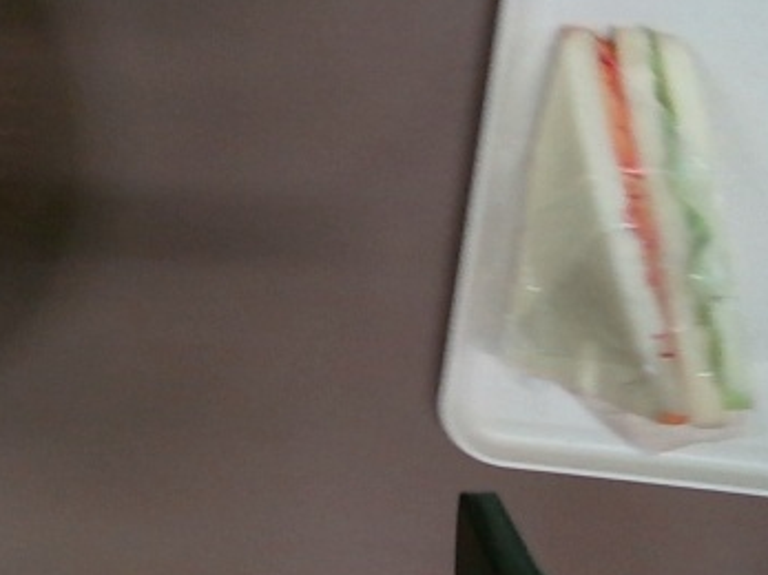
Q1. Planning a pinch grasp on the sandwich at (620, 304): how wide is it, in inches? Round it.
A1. 3in

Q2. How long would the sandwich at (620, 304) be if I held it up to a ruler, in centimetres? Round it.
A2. 16cm

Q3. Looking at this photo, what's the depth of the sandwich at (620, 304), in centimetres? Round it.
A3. 34cm

